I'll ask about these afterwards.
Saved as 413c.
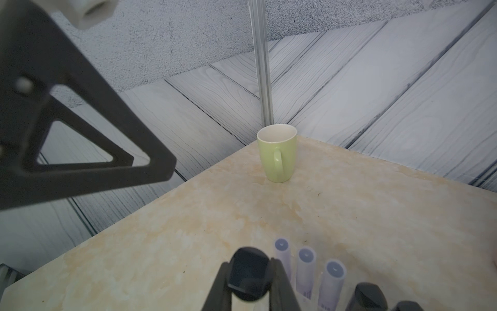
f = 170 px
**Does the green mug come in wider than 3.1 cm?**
Yes.

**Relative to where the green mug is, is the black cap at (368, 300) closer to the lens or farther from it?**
closer

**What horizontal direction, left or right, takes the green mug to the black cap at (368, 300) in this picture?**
right

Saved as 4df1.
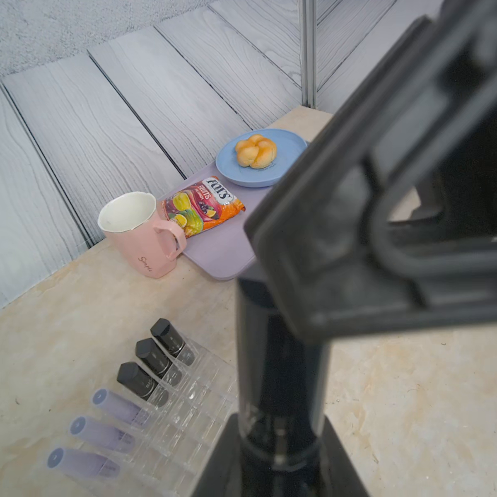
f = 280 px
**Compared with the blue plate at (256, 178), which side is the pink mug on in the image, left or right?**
left

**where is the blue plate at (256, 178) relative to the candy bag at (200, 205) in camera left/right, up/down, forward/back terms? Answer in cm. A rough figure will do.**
right: 9, up: 6, forward: 6

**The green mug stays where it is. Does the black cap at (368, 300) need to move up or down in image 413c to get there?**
up

